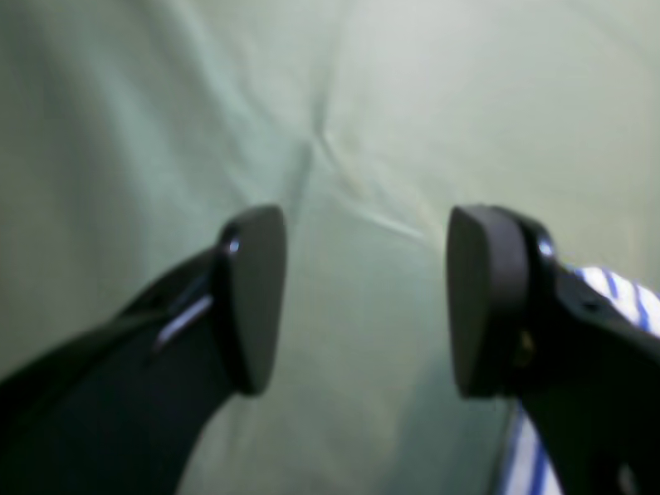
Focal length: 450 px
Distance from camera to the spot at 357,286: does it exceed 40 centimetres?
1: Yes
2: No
2: No
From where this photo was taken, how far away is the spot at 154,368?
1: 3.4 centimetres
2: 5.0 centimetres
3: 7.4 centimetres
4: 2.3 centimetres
3: 7.4 centimetres
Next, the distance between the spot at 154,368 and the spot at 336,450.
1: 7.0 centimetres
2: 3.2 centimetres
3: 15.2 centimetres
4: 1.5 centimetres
3: 15.2 centimetres
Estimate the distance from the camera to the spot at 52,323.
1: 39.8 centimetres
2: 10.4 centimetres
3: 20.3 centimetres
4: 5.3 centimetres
3: 20.3 centimetres
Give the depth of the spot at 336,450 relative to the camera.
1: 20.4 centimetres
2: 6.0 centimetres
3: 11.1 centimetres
1: 20.4 centimetres
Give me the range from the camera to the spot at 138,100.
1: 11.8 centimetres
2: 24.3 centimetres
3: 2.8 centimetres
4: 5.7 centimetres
2: 24.3 centimetres
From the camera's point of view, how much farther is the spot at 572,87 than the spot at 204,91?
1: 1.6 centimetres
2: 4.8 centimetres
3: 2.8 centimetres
2: 4.8 centimetres
